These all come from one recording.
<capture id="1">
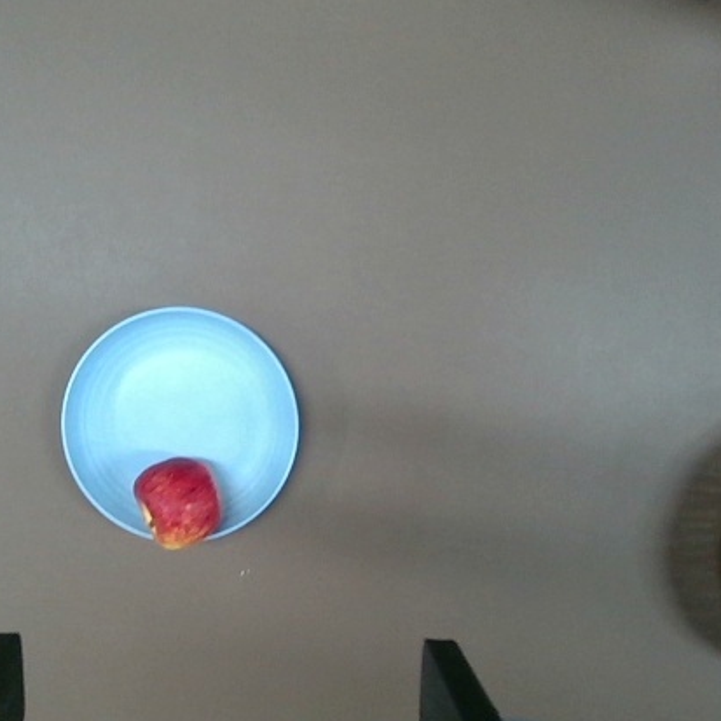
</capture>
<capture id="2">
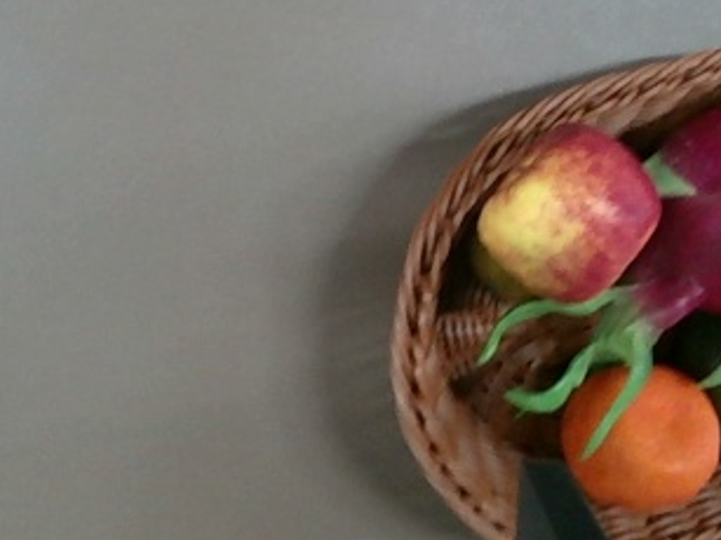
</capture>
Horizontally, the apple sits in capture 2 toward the right.
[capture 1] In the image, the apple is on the left.
